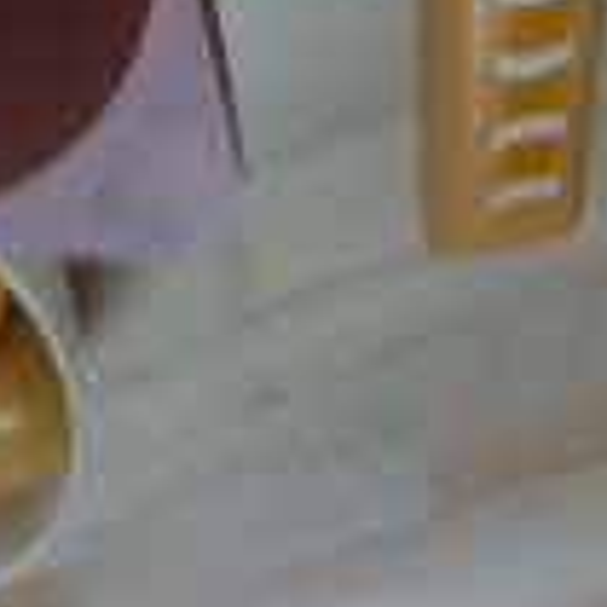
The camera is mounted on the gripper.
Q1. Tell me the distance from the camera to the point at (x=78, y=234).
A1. 11.8 cm

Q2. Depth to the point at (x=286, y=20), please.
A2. 20.3 cm

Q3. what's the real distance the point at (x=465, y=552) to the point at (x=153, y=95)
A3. 25.7 cm

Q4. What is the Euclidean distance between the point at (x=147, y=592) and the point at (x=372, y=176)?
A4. 18.3 cm

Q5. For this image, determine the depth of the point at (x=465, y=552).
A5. 32.0 cm

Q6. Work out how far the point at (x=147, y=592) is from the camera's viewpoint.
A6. 32.2 cm

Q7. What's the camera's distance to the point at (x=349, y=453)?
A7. 28.7 cm

